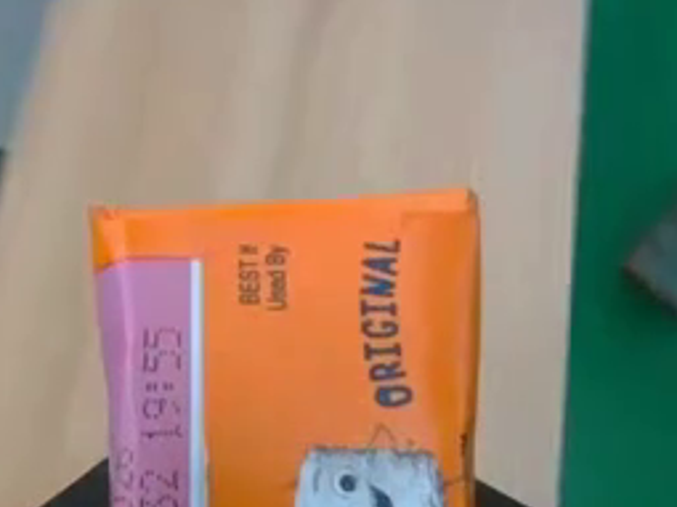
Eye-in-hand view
which one is more distant point (x=285, y=367) or point (x=325, y=128) -> point (x=325, y=128)
Which lies at a shorter distance from the camera: point (x=54, y=149) or point (x=593, y=460)? -> point (x=54, y=149)
quick check: point (x=126, y=197) or point (x=619, y=118) closer to cam? -> point (x=126, y=197)
Range to point (x=378, y=41)? Report lengths in metres. -> 0.328
Work out how far point (x=126, y=197) is from point (x=54, y=149). Report lengths in metres. -> 0.033
